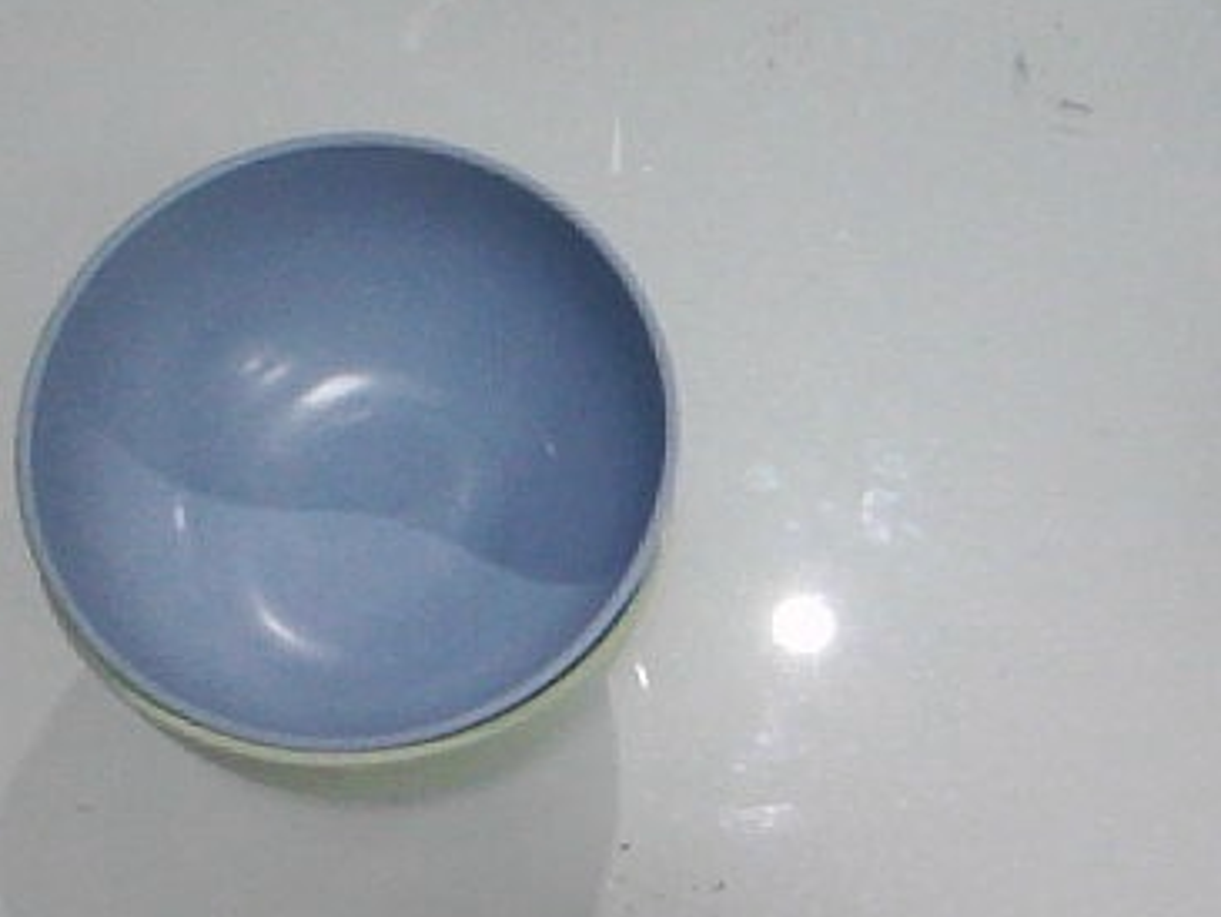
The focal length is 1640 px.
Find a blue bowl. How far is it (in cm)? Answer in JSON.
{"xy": [346, 450], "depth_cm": 38.9}
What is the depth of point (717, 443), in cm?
43.4
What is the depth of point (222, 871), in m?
0.369
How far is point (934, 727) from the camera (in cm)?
39.4
